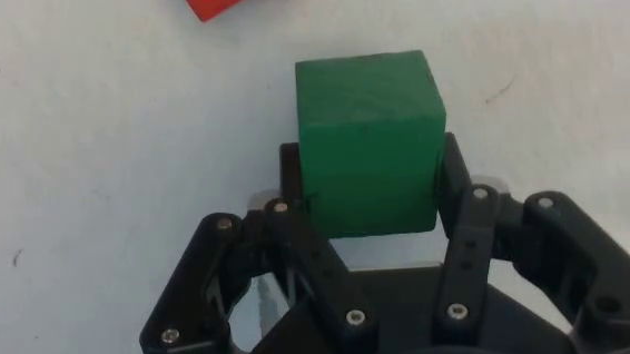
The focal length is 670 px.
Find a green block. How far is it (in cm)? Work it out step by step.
Position in the image: (386, 144)
Edge pixels: (299, 149), (444, 139)
Size in the image = √((444 - 299)² + (149 - 139)²) = 145 px
Actual size ≈ 4.2 cm
Depth = focal length × actual size / size in the image = 670 × 4.2 / 145 = 19.4 cm
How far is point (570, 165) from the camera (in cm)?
36.0
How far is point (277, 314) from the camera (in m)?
0.431
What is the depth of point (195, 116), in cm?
36.0
